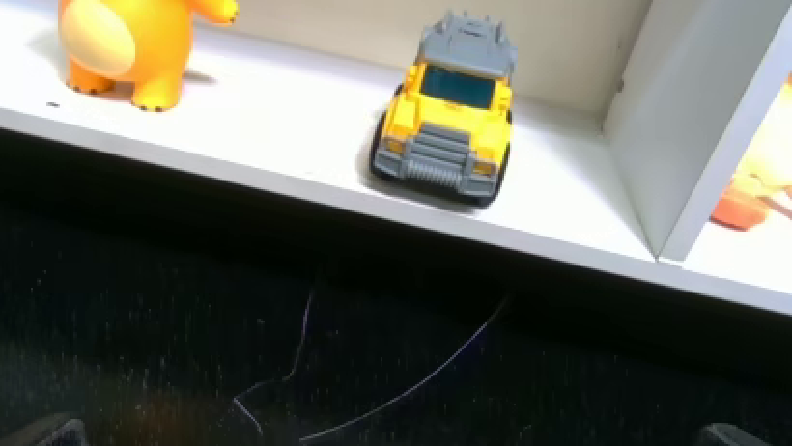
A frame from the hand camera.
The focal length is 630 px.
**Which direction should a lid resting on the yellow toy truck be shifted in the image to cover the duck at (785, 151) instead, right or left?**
right

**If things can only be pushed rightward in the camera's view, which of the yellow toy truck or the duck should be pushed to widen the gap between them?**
the duck

